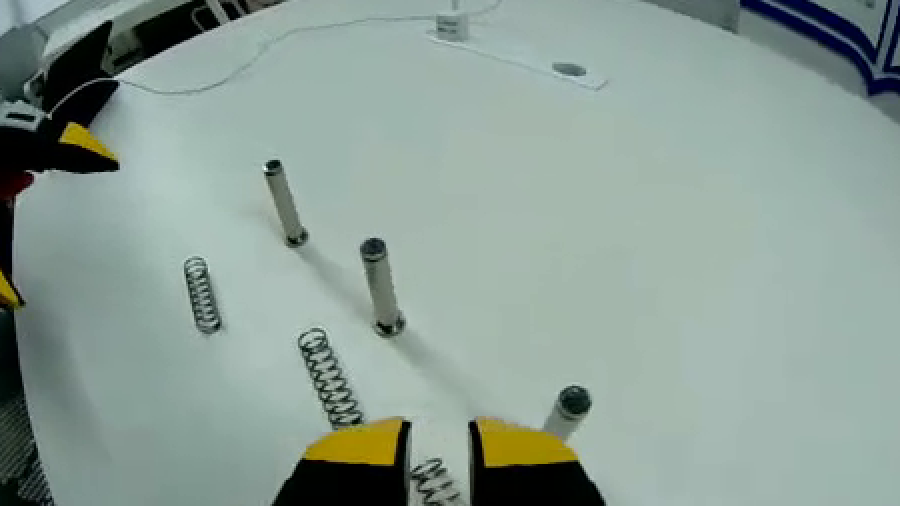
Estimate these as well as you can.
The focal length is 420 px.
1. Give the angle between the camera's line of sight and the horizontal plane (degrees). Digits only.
47
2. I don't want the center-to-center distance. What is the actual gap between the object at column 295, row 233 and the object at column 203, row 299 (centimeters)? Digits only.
5.5
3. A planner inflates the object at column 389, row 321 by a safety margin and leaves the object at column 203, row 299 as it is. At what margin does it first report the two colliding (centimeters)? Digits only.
9.2
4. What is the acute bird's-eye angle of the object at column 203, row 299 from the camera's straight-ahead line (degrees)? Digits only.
35
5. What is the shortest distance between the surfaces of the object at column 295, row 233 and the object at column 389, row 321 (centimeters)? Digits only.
7.9
